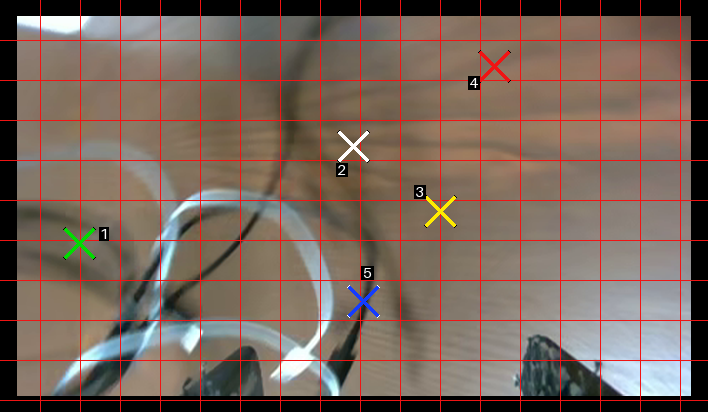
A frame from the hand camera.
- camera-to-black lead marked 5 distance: 294 millimeters
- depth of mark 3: 247 millimeters
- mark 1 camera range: 914 millimeters
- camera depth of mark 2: 302 millimeters
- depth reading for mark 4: 221 millimeters
